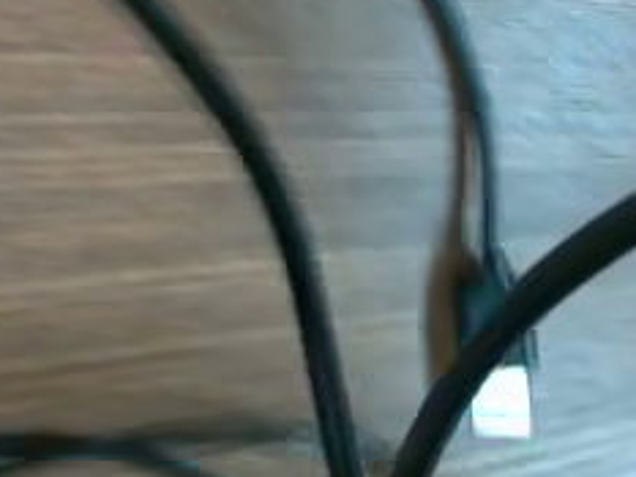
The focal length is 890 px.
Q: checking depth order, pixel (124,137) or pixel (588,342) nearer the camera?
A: Pixel (124,137)
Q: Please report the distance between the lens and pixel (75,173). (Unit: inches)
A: ~5.2 in
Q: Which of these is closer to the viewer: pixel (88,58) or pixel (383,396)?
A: Pixel (88,58)
